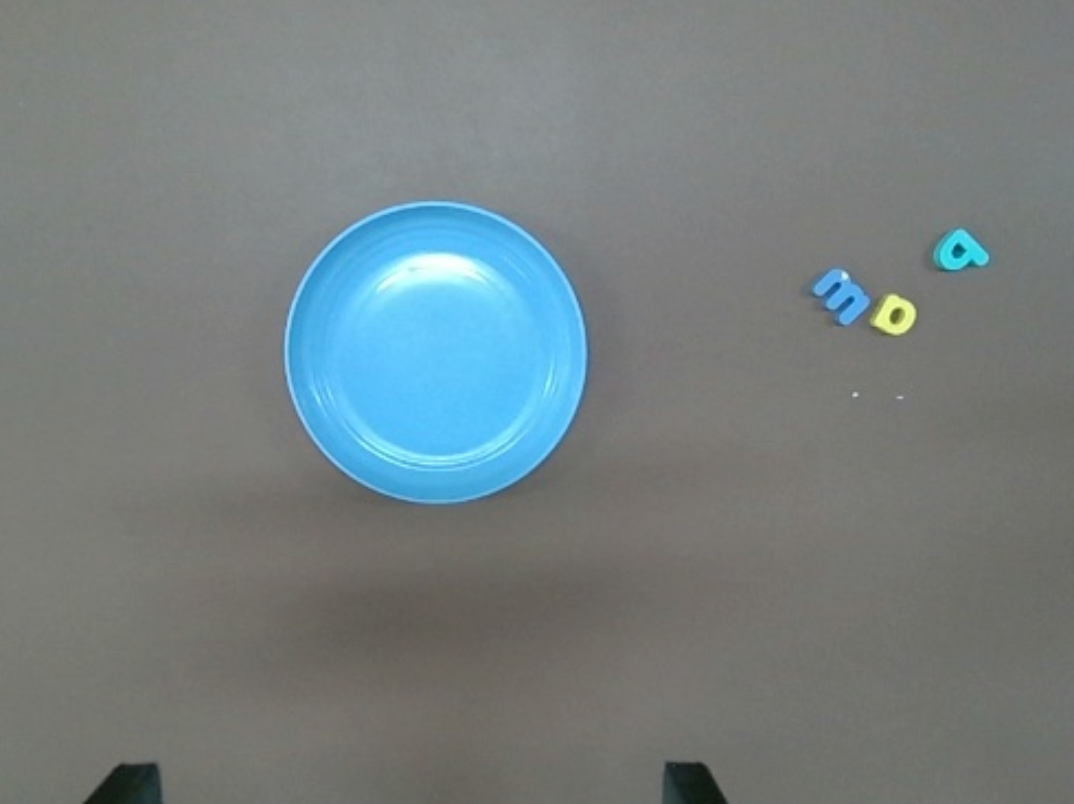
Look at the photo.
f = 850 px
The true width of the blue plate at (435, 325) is 198 millimetres.
